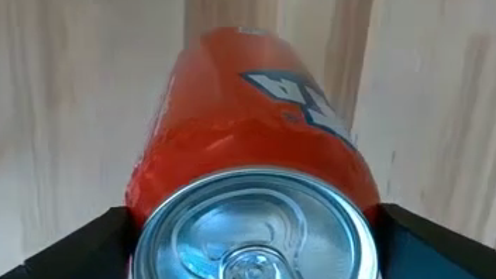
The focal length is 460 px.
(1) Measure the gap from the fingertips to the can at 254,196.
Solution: 1.6cm.
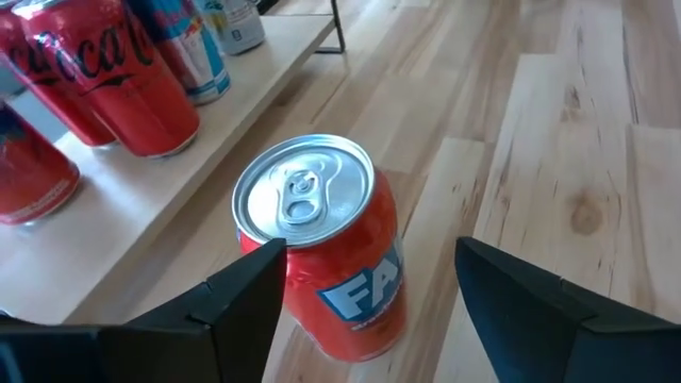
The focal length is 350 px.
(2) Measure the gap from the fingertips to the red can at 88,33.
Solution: 23.0cm.
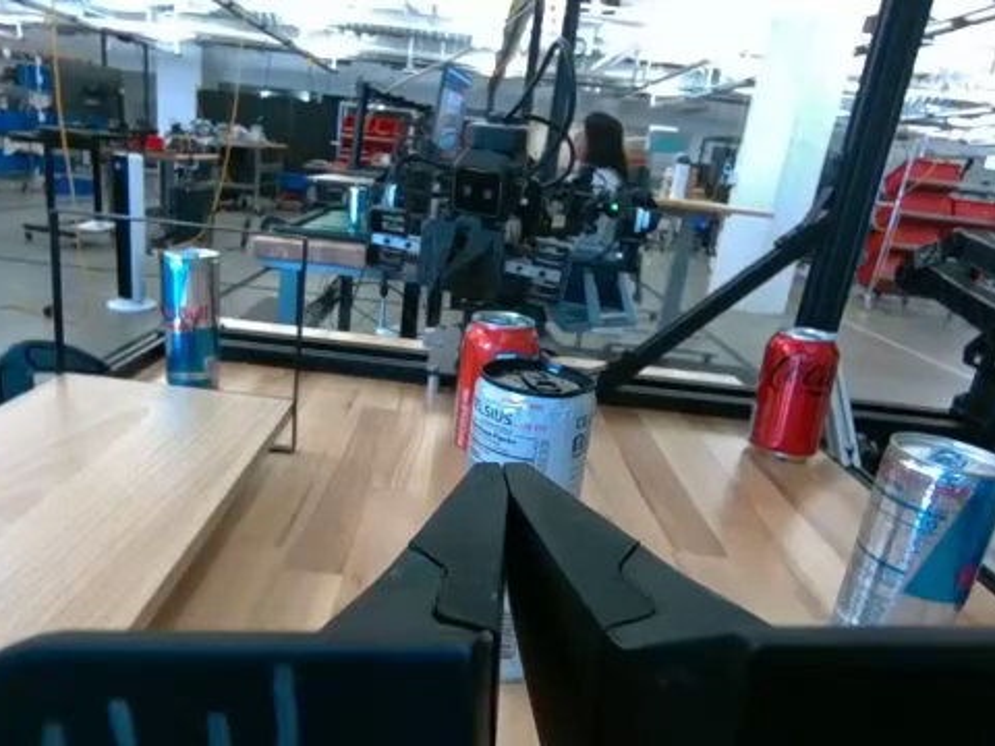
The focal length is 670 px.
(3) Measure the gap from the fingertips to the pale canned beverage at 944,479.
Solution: 31.1cm.
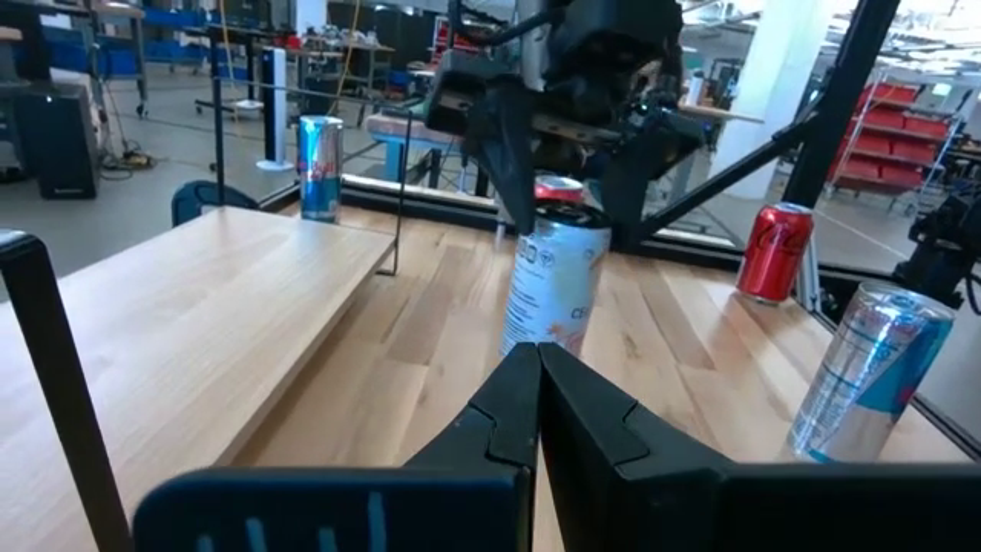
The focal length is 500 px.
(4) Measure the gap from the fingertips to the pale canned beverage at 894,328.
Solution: 30.7cm.
